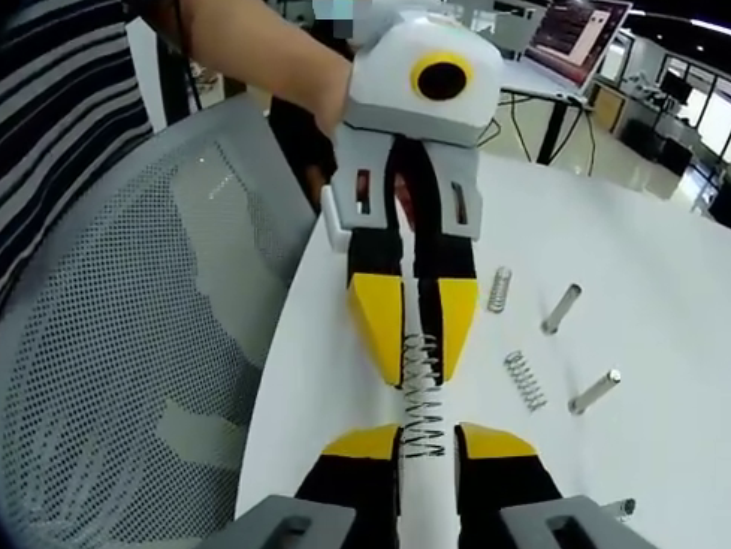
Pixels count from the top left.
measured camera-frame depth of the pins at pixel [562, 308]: 23.0 cm
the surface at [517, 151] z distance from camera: 221.1 cm
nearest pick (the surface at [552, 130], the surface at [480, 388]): the surface at [480, 388]
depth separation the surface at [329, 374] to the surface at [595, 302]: 4.5 cm
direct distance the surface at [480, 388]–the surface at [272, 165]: 30.2 cm
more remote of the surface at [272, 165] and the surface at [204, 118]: the surface at [272, 165]
